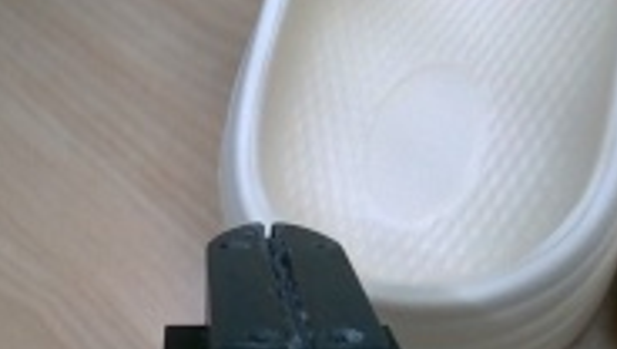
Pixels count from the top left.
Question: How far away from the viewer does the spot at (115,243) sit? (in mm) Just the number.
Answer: 195

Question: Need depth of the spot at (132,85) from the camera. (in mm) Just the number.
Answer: 228

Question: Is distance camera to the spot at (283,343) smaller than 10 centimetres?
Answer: yes

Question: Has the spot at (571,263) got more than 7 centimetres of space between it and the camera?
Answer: yes

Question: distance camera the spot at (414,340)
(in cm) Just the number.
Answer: 13.0

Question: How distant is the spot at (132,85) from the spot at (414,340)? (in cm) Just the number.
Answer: 13.5

